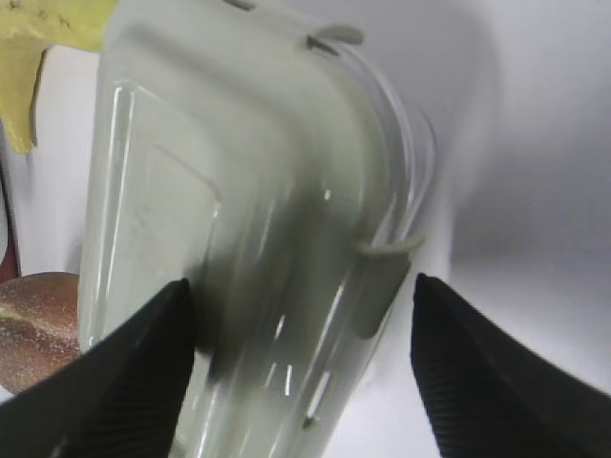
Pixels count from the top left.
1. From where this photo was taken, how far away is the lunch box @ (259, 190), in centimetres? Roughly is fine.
About 10 cm.
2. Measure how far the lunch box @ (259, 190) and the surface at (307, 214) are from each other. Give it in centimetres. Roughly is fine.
About 1 cm.
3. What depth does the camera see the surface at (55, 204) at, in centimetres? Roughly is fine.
About 31 cm.
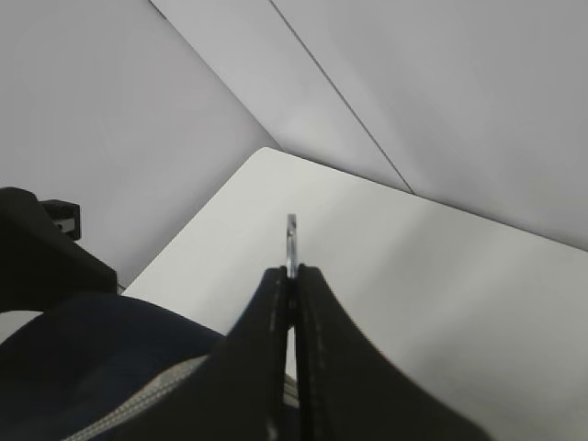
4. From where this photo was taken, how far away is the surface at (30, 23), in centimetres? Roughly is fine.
About 63 cm.
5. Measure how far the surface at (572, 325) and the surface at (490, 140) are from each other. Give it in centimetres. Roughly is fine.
About 11 cm.
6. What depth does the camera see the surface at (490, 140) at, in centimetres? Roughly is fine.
About 26 cm.
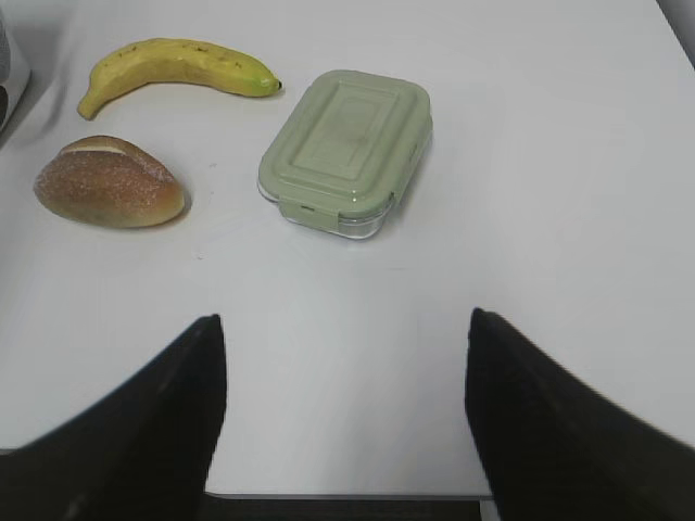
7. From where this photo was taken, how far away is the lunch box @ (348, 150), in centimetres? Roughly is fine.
About 39 cm.
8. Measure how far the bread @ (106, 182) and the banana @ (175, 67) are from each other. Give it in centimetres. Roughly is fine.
About 18 cm.
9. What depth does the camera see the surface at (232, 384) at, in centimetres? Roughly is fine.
About 35 cm.
